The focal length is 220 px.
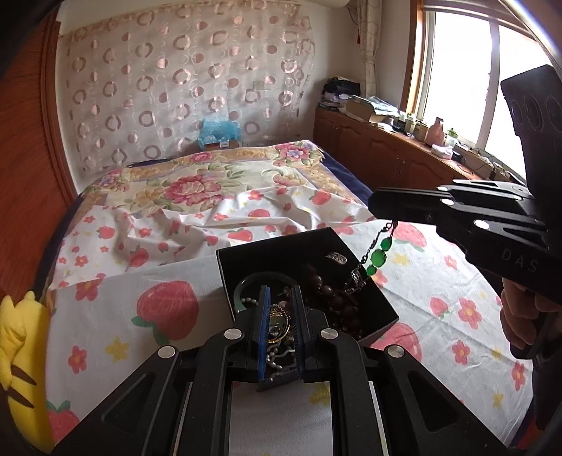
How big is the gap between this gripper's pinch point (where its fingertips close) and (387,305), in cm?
10.2

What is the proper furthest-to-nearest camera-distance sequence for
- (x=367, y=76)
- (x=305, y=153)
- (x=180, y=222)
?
(x=367, y=76) → (x=305, y=153) → (x=180, y=222)

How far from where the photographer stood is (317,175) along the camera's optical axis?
3.558 ft

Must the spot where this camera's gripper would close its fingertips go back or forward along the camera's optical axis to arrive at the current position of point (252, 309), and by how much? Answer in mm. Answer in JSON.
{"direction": "back", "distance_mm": 32}

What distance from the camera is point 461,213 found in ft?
0.24

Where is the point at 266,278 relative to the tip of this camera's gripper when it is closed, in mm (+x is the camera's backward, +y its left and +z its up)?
(-105, 16, -9)

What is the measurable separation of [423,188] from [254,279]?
1.34 metres

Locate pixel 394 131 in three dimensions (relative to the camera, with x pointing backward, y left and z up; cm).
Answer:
(-133.1, -86.6, 81.4)

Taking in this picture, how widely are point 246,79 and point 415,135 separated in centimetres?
148.5

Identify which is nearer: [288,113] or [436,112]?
[436,112]

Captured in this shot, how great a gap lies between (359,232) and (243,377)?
0.974 ft

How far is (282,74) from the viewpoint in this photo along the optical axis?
1.52 meters

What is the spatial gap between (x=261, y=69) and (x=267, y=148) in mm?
935

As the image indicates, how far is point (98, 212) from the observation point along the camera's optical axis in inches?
26.18

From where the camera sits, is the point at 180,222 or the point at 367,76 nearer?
the point at 180,222

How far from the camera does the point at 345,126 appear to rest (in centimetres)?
163.1

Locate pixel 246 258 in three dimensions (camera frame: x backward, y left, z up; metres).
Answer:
(-0.214, 0.035, -0.020)

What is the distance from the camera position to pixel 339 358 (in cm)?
6.4

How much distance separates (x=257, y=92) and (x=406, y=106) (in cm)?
131.6

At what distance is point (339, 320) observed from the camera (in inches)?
7.37

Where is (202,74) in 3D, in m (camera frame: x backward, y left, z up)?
(-1.310, 0.642, 1.356)

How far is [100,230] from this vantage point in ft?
1.98

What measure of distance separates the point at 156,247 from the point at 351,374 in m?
0.64

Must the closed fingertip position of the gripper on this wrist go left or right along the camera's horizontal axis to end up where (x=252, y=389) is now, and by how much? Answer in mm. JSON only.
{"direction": "left", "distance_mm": 25}

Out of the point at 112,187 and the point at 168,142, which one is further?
the point at 168,142

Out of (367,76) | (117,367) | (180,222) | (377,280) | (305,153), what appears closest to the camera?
(117,367)

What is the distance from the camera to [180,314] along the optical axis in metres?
0.20
